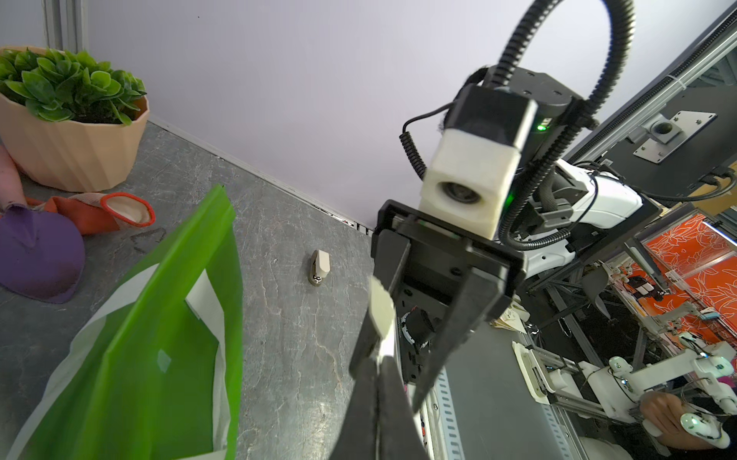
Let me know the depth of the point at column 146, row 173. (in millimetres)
Somewhere near 429 millimetres.
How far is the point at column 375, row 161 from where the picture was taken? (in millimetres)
The point at column 375, row 161 sits about 644 millimetres away.
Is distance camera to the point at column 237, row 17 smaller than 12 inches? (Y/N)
N
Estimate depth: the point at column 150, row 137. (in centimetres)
Roughly 48.0 centimetres from the viewpoint.
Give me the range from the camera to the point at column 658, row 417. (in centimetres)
It's roughly 76.0 centimetres from the lens.
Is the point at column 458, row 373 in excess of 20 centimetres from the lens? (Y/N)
Y
